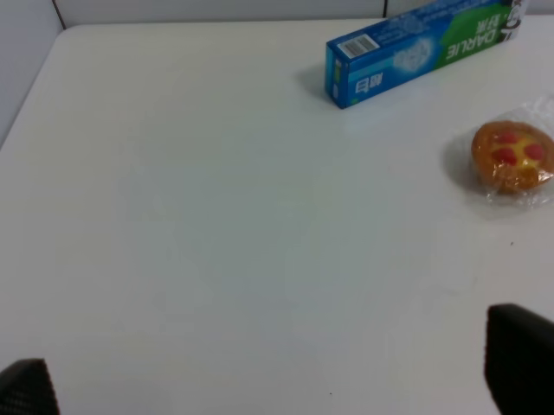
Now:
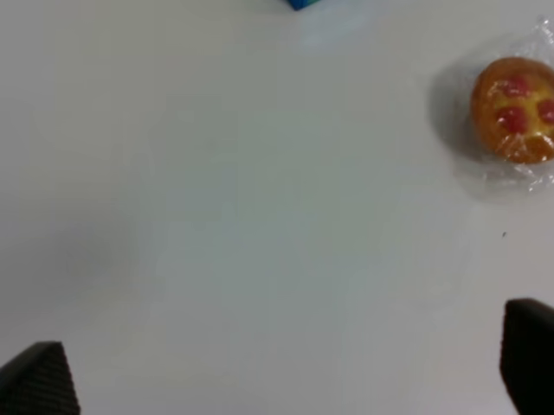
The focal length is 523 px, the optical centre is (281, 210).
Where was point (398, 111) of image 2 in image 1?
[418, 164]
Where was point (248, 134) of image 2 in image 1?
[304, 177]
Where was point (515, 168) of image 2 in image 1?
[516, 199]
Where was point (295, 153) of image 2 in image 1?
[339, 189]
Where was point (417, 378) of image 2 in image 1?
[445, 341]
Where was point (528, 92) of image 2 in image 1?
[515, 140]
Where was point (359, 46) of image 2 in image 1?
[386, 126]
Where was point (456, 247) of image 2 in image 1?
[472, 251]
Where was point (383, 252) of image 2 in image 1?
[411, 252]
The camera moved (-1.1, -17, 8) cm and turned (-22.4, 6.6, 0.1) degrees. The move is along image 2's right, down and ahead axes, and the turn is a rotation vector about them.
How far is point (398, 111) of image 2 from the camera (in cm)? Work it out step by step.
Same point in image 1: (418, 164)
Lens distortion: small
Without the rotation = (418, 164) rotated by (22.4, -6.6, -0.1) degrees = (367, -58)
Shift in y = -58 - 111 = -169 px
Pixels from centre = -58 - 210 = -268 px
Depth = (focal length * move down - pixels from centre * move ahead) / shift = (523 * (-17) - (-268) * 8) / (-169) = (-8891 - (-2144)) / (-169) = -6747 / (-169) = 39.9 cm
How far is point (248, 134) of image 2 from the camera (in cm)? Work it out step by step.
Same point in image 1: (304, 177)
Lens distortion: small
Without the rotation = (304, 177) rotated by (22.4, -6.6, -0.1) degrees = (242, -46)
Shift in y = -46 - 134 = -180 px
Pixels from centre = -46 - 210 = -256 px
Depth = (focal length * move down - pixels from centre * move ahead) / shift = (523 * (-17) - (-256) * 8) / (-180) = (-8891 - (-2048)) / (-180) = -6843 / (-180) = 38.0 cm
